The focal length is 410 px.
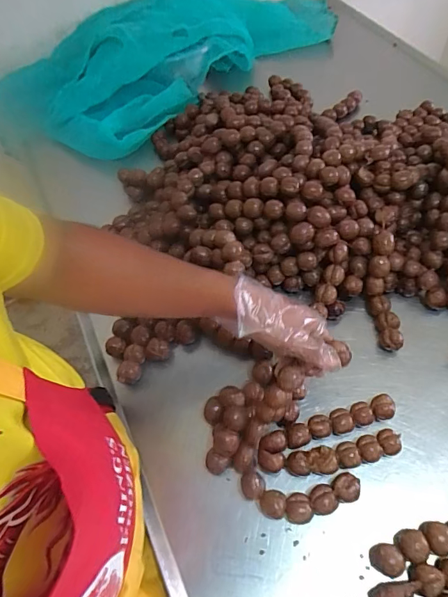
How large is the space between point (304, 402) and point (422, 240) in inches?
14.96

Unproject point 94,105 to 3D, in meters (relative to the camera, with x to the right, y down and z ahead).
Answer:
(-0.326, -0.488, 1.014)

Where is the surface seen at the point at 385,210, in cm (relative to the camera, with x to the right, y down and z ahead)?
(28.4, -15.6, 69.4)

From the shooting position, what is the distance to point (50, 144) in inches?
40.58

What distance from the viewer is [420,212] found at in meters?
0.78

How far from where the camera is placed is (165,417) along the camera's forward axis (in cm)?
71.4

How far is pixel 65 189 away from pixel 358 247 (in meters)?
0.78

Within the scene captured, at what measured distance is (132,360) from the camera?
679 millimetres

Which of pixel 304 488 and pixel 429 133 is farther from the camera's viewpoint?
pixel 429 133

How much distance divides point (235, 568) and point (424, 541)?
240 millimetres

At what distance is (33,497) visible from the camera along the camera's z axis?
0.31 m

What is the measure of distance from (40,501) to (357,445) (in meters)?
0.42

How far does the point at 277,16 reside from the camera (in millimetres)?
1109

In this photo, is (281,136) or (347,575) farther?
(281,136)

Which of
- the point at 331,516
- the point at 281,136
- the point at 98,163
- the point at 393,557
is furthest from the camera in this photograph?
the point at 98,163

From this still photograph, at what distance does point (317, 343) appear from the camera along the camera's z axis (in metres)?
0.52

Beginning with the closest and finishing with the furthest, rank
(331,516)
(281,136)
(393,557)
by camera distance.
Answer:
(393,557), (331,516), (281,136)

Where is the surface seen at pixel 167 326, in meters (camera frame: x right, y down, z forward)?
(-0.095, 0.045, 0.698)

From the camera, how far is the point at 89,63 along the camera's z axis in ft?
3.38

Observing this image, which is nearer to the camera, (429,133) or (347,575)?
(347,575)

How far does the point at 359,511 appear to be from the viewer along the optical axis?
563mm

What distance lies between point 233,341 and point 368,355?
22.4 centimetres

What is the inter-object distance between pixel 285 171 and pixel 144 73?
525mm
